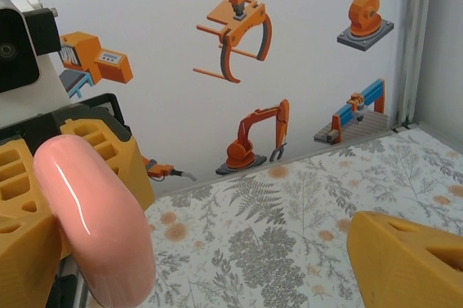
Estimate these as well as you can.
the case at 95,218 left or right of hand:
Left.
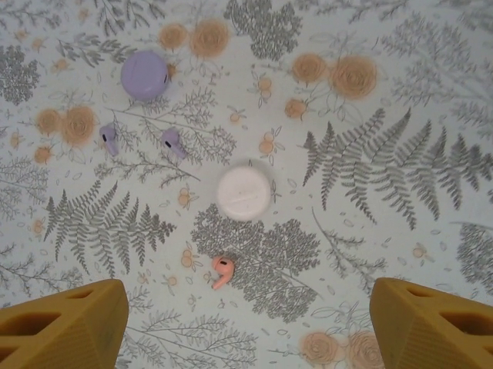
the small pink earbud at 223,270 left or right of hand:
Left.
